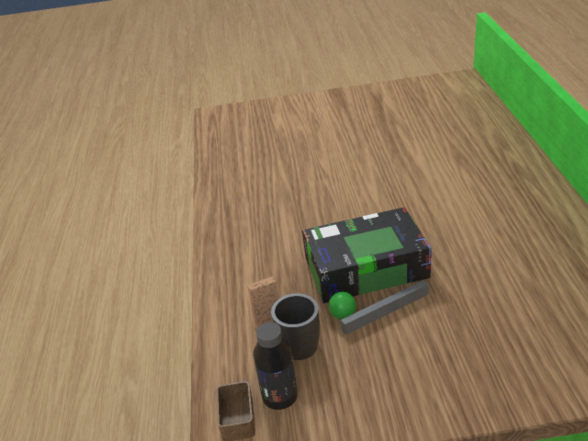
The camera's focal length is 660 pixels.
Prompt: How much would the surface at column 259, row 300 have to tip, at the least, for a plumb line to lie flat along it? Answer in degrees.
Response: 0 deg.

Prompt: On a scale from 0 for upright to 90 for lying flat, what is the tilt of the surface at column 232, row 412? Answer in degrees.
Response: 90 deg.

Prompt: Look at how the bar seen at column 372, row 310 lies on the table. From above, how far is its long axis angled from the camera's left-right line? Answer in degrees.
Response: 29 deg.

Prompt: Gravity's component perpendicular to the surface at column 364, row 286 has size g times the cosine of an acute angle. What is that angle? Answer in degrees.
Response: 90 deg.

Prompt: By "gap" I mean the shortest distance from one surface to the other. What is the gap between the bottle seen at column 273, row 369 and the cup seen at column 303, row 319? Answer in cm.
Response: 3.0 centimetres.

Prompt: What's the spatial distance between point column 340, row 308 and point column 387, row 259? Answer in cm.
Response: 10.3 centimetres.

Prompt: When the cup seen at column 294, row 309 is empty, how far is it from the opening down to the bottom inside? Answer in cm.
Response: 7.0 centimetres.

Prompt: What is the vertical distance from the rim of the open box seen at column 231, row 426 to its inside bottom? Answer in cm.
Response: 2.8 centimetres.

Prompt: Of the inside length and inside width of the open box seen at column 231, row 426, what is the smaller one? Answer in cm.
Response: 3.9 centimetres.

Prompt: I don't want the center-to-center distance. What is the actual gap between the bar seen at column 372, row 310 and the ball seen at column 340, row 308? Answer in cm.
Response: 0.4 centimetres.

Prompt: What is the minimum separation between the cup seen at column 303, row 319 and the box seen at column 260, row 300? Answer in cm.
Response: 2.0 centimetres.

